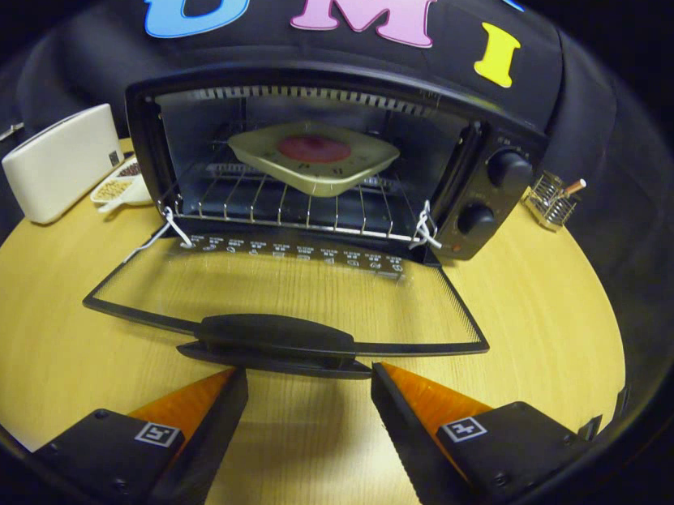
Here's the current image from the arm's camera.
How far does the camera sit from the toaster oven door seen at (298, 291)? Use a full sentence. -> From the lens, the toaster oven door seen at (298, 291) is about 23.1 cm away.
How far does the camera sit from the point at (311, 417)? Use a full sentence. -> From the lens, the point at (311, 417) is about 15.3 cm away.
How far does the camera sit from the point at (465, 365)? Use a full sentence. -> From the lens, the point at (465, 365) is about 19.9 cm away.
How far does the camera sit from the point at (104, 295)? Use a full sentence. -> From the lens, the point at (104, 295) is about 17.9 cm away.
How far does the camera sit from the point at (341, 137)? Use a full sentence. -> From the lens, the point at (341, 137) is about 25.8 cm away.
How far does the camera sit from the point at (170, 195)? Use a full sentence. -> From the lens, the point at (170, 195) is about 20.1 cm away.
